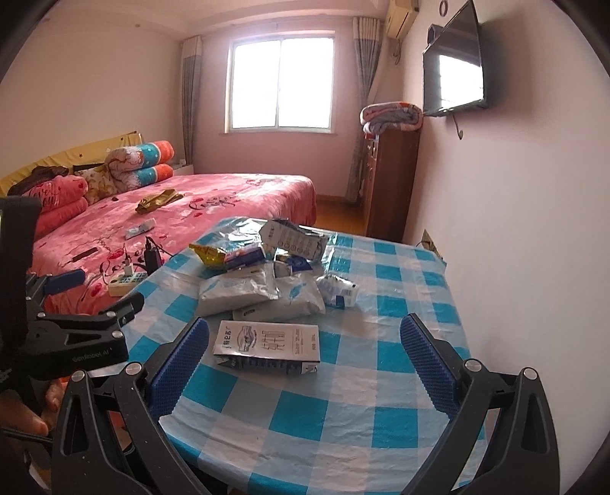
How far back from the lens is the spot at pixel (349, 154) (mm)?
Somewhere near 2619 mm.
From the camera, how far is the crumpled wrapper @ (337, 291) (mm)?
It's roughly 380 mm from the lens.
